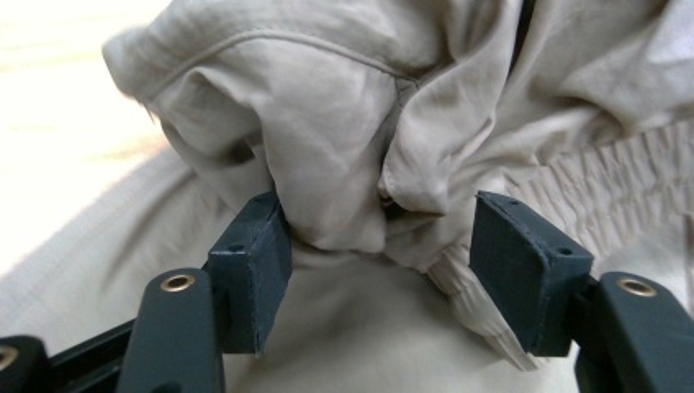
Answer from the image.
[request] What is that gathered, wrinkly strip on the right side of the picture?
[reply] An elastic-looking band of fabric
[request] Find the real distance, not the image one, between the point at (x=418, y=120) and the ribbed waistband at (x=604, y=172). No need to be exact.
[reply] 99 mm
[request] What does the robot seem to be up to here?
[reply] It seems to be handling a piece of clothing, perhaps to pick it up or fold it.
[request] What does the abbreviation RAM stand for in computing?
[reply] Random-access memory
[request] Say the depth of the point at (x=247, y=22). No need to be exact.
[reply] 75 mm
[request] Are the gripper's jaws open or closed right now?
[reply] The gripper is open, with a wide gap between its two jaws.
[request] Can you tell if the point at (x=383, y=318) is closer to the camera than the point at (x=418, y=120)? Yes or no?
[reply] No
[request] Which is the more faraway one, the cloth at (x=328, y=148) or the ribbed waistband at (x=604, y=172)?
[reply] The ribbed waistband
